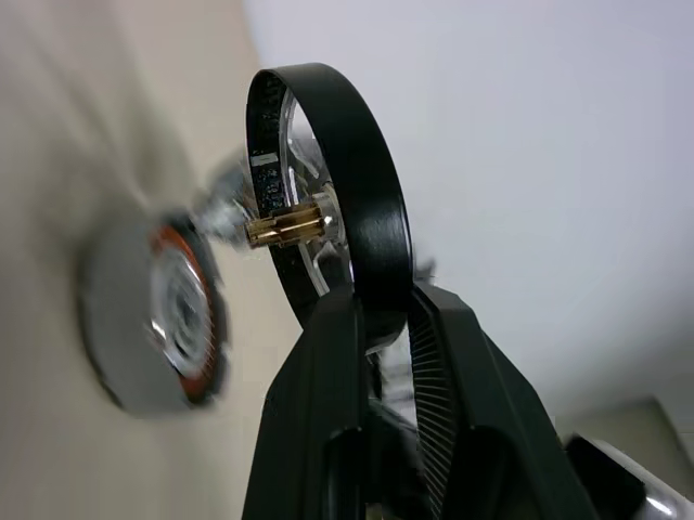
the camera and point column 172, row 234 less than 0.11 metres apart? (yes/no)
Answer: no
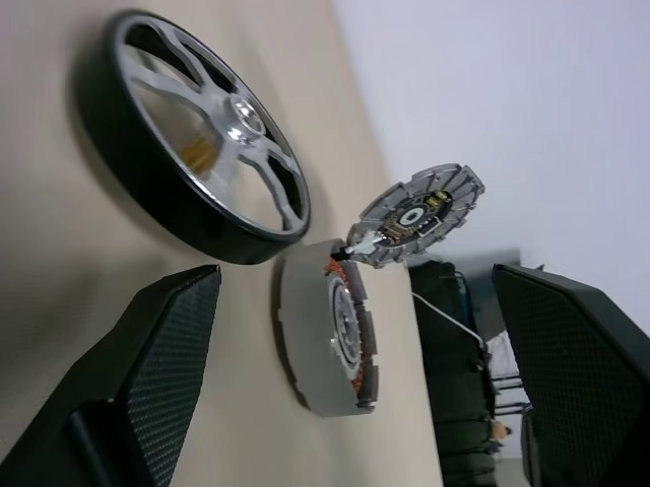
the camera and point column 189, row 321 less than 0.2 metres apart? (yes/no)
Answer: yes
